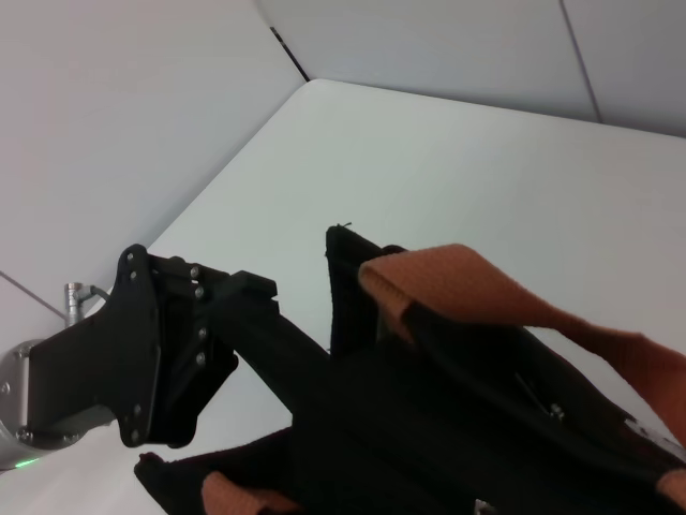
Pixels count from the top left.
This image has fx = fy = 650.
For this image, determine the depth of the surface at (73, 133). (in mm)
678 mm.
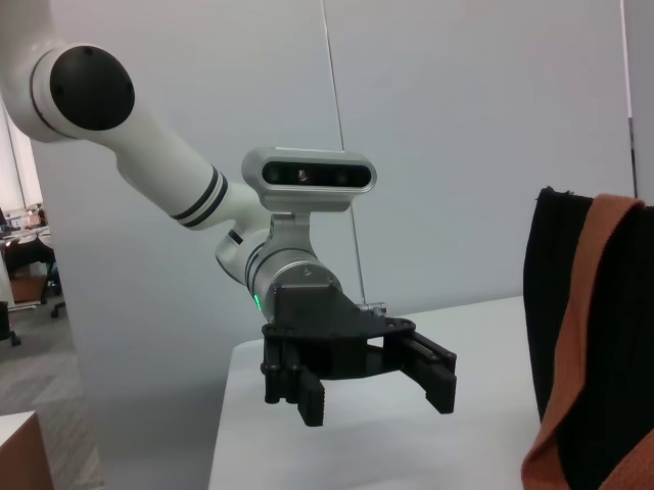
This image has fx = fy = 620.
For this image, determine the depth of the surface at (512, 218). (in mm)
872 mm.
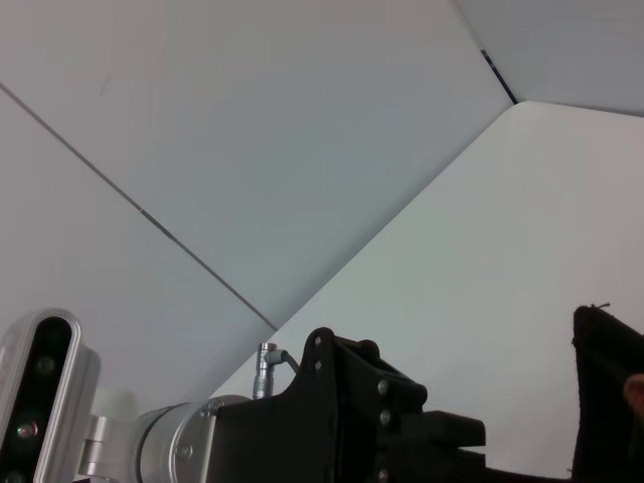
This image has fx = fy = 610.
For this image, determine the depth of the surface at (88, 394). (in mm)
283 mm.
